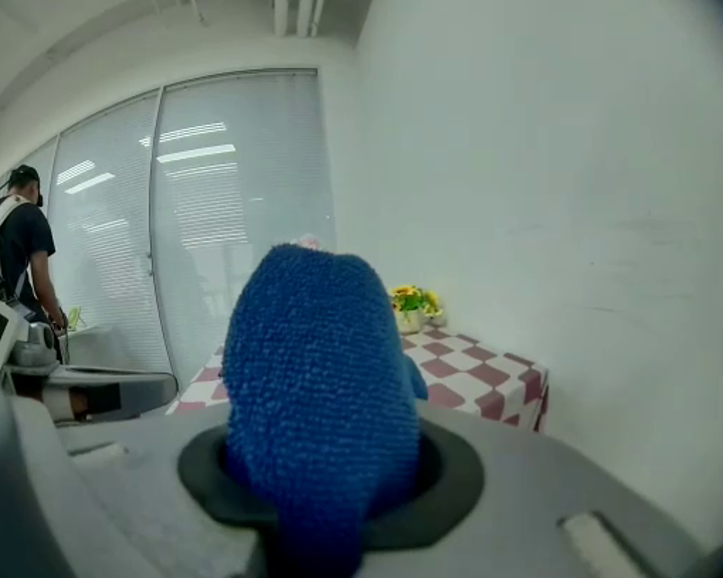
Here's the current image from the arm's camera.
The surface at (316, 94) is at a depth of 1077mm.
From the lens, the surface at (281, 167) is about 1074mm away.
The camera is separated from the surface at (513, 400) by 347mm.
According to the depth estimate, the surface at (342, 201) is 1174mm from the camera.
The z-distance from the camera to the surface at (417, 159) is 741mm.
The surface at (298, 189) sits 1116mm from the camera.
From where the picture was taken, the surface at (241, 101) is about 943mm away.
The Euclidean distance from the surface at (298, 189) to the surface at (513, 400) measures 1277mm.
